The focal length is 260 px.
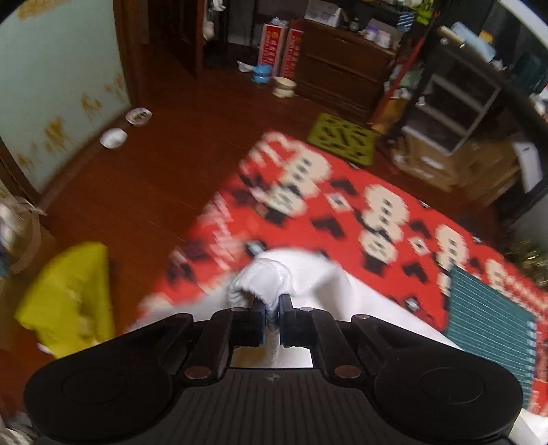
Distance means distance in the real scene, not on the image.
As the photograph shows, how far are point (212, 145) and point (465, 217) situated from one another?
132.9 cm

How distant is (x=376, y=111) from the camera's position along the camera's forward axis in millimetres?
1153

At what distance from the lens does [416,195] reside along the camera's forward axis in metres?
1.084

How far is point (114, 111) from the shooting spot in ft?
3.196

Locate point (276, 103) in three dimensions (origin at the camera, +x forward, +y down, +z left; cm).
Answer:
(127.6, -75.8, -0.6)

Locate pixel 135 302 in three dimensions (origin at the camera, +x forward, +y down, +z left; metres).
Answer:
(0.687, 0.192, 0.431)

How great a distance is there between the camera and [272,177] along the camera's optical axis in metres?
0.325

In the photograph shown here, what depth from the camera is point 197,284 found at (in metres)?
0.243

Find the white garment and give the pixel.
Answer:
[267, 280]

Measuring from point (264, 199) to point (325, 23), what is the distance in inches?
50.43

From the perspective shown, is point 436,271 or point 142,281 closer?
point 436,271

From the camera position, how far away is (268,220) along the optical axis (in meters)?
0.292

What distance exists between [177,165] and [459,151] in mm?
1590

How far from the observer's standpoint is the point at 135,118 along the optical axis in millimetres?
1050

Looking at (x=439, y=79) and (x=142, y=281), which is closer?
(x=142, y=281)

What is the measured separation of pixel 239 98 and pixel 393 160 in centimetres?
89.8

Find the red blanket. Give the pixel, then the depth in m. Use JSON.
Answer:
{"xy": [342, 212], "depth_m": 0.317}

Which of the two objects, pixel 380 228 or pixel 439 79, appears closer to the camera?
pixel 380 228

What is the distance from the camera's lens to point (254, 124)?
3.788 feet
